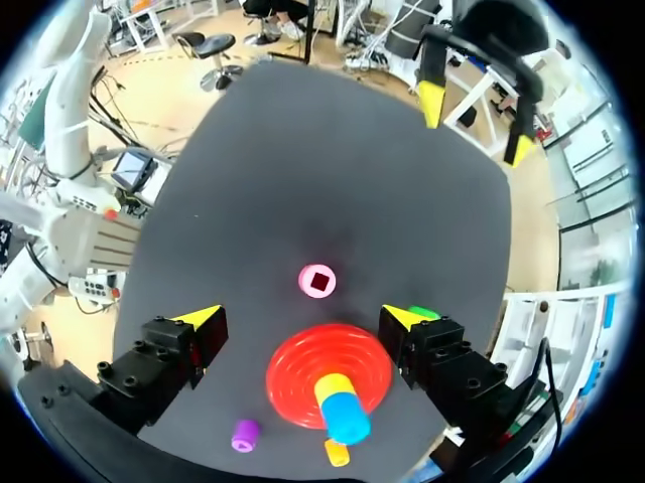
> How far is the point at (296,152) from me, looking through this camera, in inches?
11.7 in
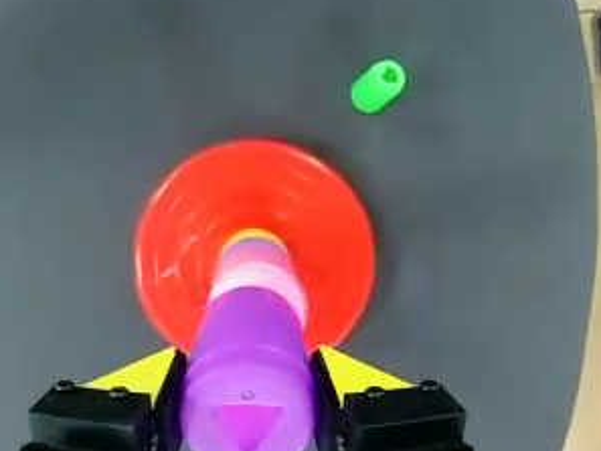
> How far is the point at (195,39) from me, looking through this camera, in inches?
11.8 in
